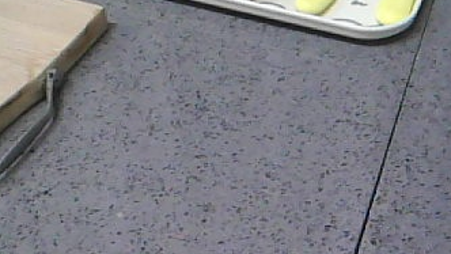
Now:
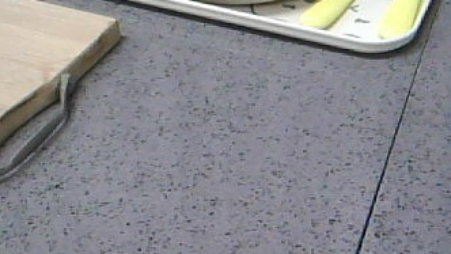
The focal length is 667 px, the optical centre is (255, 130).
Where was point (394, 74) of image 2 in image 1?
[392, 62]
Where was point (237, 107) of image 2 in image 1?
[229, 103]
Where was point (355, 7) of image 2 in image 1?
out of view
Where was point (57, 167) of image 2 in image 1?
[46, 171]
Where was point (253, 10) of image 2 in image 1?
out of view
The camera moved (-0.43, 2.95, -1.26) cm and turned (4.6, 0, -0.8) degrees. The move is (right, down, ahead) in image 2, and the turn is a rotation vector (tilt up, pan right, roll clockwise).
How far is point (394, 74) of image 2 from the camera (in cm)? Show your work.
Match in image 1: (392, 62)
Lens distortion: small
Without the rotation = (392, 62) rotated by (-4.6, 0, 0.8) degrees = (392, 118)
Parallax in y = 118 - 74 = 44 px
Pixels from centre = 118 - 130 = -12 px
Depth = (focal length * move down - pixels from centre * move ahead) / parallax = (667 * 2.95 - (-12) * (-1.26)) / 44 = (1967.65 - 15.12) / 44 = 1952.53 / 44 = 44.4 cm
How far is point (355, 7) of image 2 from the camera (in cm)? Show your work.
Match in image 1: out of view, so can't triangulate
Depth ~ 50.3 cm
